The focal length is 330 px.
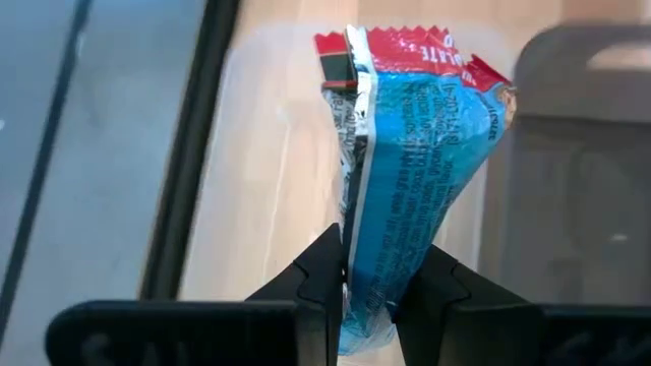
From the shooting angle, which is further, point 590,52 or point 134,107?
point 134,107

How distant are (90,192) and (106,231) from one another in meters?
0.178

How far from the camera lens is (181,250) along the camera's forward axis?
9.06 inches

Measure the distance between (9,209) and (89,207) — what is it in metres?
0.423

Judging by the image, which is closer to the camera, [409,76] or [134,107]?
[409,76]

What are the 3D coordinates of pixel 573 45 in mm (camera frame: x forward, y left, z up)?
(211, -159, 92)

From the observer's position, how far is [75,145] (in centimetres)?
130.0

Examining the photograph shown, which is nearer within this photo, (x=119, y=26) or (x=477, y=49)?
(x=477, y=49)

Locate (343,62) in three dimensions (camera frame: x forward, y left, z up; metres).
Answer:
(0.062, -0.003, 0.023)

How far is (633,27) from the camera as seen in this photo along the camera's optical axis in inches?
8.17

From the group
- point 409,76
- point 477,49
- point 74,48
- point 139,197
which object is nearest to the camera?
point 409,76

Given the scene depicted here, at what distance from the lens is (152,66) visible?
50.63 inches

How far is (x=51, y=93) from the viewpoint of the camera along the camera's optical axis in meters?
1.392

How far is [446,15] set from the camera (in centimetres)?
22.8

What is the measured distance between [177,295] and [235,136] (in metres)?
0.119

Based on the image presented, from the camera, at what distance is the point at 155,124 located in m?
1.239

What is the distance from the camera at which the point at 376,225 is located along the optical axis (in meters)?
0.066

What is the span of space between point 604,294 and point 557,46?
155 mm

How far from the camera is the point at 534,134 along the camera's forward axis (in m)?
0.206

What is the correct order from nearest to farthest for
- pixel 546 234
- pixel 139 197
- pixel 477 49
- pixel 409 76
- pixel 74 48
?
pixel 409 76, pixel 546 234, pixel 477 49, pixel 139 197, pixel 74 48

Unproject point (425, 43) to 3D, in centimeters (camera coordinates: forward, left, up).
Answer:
(6.3, -1.9, 2.8)
